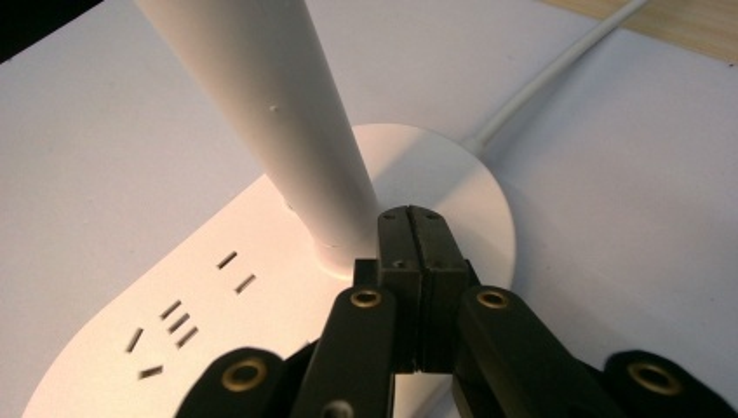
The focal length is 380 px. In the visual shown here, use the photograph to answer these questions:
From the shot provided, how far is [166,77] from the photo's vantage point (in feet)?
0.820

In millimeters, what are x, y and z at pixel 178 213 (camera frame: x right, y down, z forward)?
(-95, 2, 189)

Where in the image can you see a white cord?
(552,72)

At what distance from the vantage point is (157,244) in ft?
0.595

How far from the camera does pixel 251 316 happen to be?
12.0 centimetres

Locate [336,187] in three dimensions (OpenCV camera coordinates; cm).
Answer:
(-0.7, -0.5, 9.0)

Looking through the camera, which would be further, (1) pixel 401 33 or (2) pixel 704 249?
(1) pixel 401 33

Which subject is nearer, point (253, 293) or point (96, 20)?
point (253, 293)

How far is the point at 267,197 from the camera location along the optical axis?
0.468 ft

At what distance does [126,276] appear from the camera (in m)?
0.176

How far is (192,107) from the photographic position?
0.229 metres

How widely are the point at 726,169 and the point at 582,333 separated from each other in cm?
8.7

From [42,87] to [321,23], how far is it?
0.704ft

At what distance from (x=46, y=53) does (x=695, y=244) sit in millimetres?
434

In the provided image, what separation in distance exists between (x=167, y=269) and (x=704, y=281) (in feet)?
0.607

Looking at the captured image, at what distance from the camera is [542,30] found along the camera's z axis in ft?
0.649

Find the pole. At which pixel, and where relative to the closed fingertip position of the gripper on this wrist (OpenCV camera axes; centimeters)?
[261,112], offset (-2.8, -2.4, -4.6)

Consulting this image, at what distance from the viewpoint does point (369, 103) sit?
0.651ft

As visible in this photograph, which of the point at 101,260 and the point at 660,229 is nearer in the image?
the point at 660,229
